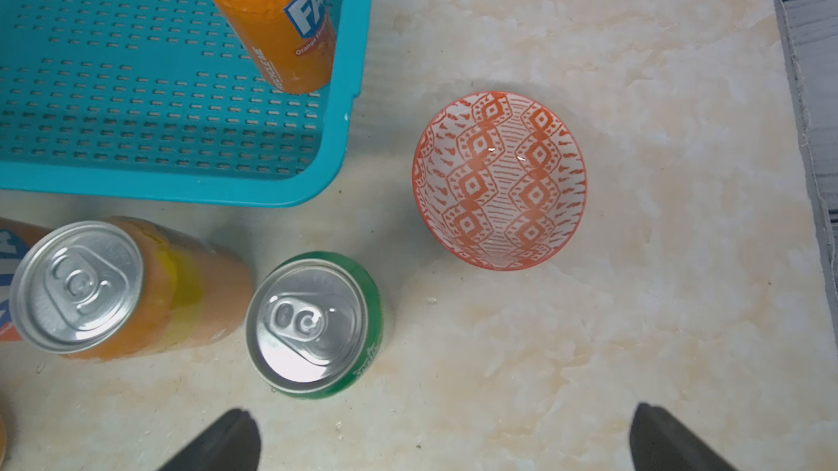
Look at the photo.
How far ahead, along the approach direction, is the patterned bowl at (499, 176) from the gripper fingers?

21.4 centimeters more.

You're trying to reach the green can. Move left or right?

Easy: left.

Need to align with the turquoise basket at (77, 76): what's my horizontal and vertical correction?

Go 29.6 centimeters to the left and 2.5 centimeters up.

Does the TCP fall short of the green can after 4 centimeters along its heading?

Yes

lateral delta fingertips to the patterned bowl

Roughly 3.8 centimeters to the right for the patterned bowl.

How far ahead of your fingertips is the turquoise basket, counting only the way the gripper faces?

25.1 centimeters along the approach axis.

